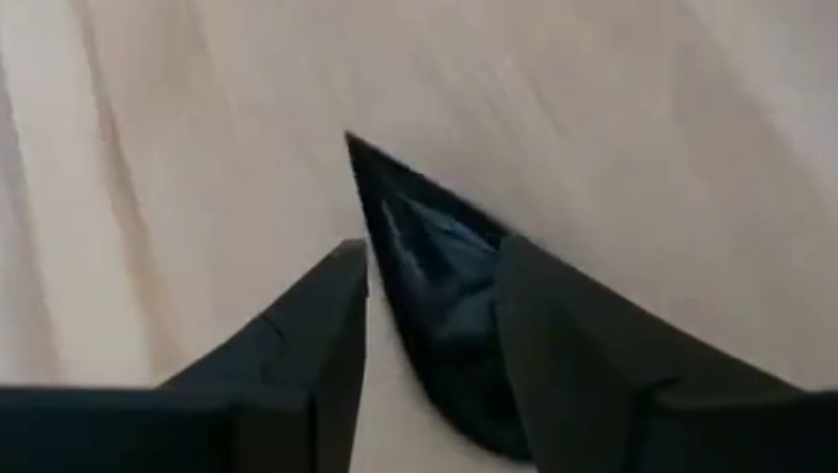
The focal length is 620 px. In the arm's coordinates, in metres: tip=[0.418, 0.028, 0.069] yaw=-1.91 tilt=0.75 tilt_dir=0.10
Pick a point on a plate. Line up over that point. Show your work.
Plate: pixel (444, 296)
Going straight down, the gripper lands at: (486, 289)
Error right in the picture ≈ -0.011 m
Error up in the picture ≈ -0.002 m
Picture right, in the arm's axes = (cos(yaw), sin(yaw)) = (cos(-1.91), sin(-1.91)) = (-0.333, -0.943)
Picture up, in the arm's axes = (-sin(yaw), cos(yaw)) = (0.943, -0.333)
Move = error right × picture right + error up × picture up = -0.011 × (-0.333, -0.943) + (-0.002) × (0.943, -0.333) = (0.002, 0.011) m
Target = tip + move = (0.418, 0.028) + (0.002, 0.011) = (0.420, 0.039) m
Length of the move = √(0.002² + 0.011²) = 0.011 m
Already lined up (within 0.02 m)? 0.011 < 0.02, so yes
